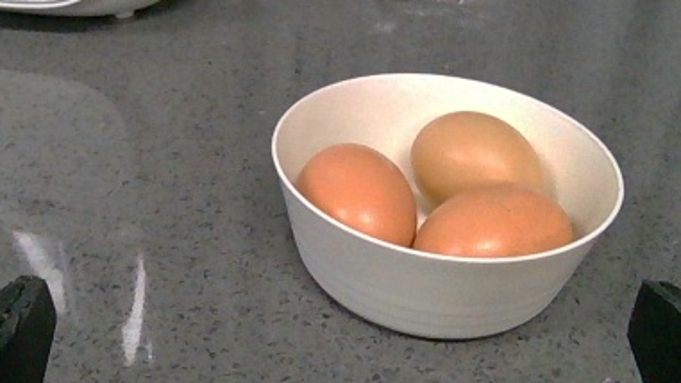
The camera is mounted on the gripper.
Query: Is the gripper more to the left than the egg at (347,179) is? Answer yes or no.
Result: yes
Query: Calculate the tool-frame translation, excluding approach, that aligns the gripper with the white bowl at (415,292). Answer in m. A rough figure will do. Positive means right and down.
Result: 0.04, 0.08
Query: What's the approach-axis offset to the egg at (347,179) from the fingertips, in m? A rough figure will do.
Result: 0.13
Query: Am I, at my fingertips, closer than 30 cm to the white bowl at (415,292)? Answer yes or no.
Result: yes
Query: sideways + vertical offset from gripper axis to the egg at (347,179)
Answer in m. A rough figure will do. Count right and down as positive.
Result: 0.02, 0.06
